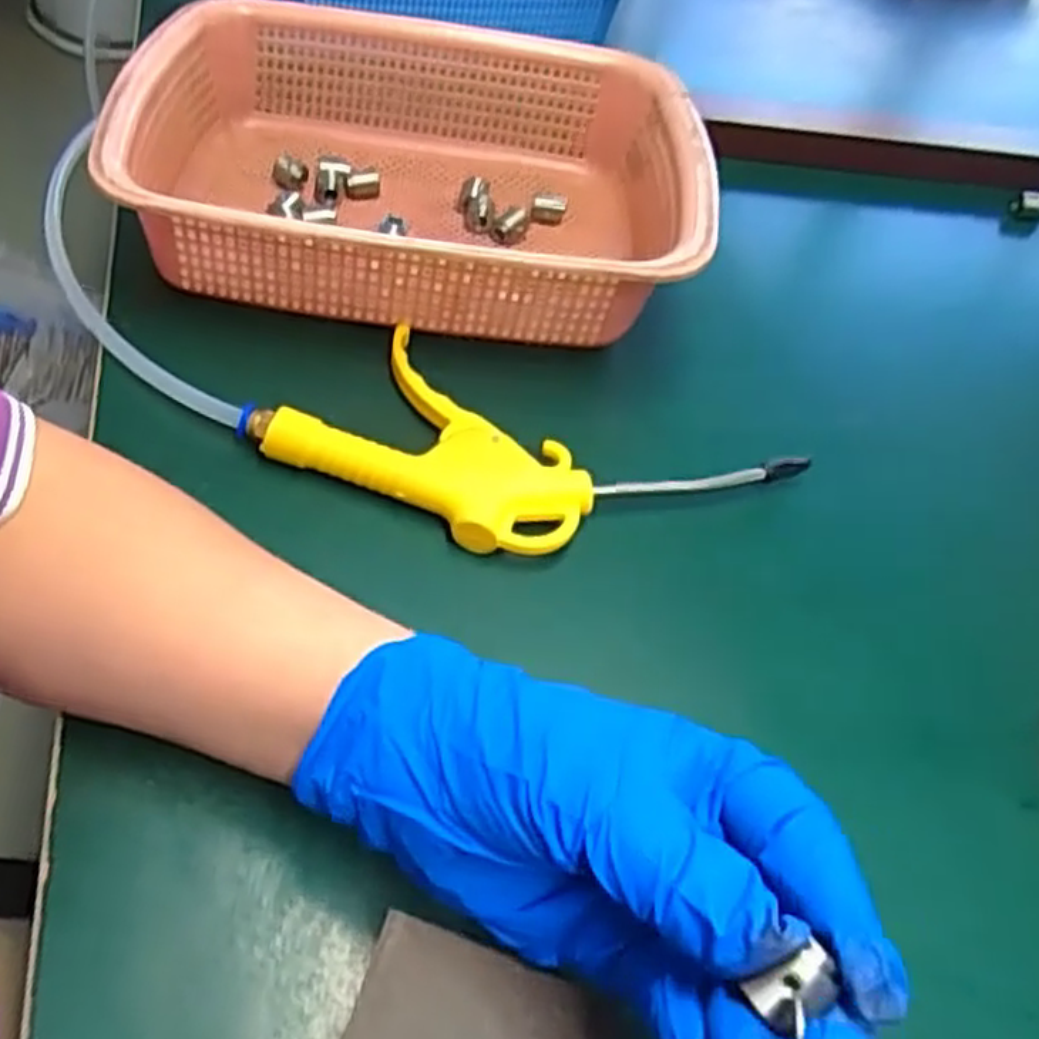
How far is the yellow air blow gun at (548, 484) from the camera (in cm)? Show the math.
Edges: (241, 420), (806, 466)
Real span ≈ 24.9 cm
Apparent span = sqrt((806 - 241)^2 + (466 - 420)^2) = 567 px
Focal length ≈ 980 px
Distance from the camera = focal length * real span / apparent span = 980 * 24.9 / 567 = 43.0 cm
